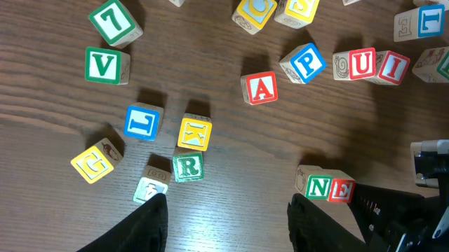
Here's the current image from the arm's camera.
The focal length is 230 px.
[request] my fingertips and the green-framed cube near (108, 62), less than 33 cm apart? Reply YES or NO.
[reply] YES.
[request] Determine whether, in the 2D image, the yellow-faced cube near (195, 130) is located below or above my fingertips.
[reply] Above.
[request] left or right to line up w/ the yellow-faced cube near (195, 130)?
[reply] Left.
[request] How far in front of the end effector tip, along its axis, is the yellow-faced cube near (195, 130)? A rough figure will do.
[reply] 13 cm.
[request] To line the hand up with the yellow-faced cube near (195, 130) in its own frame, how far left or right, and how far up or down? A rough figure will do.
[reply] 3 cm to the left, 3 cm down.
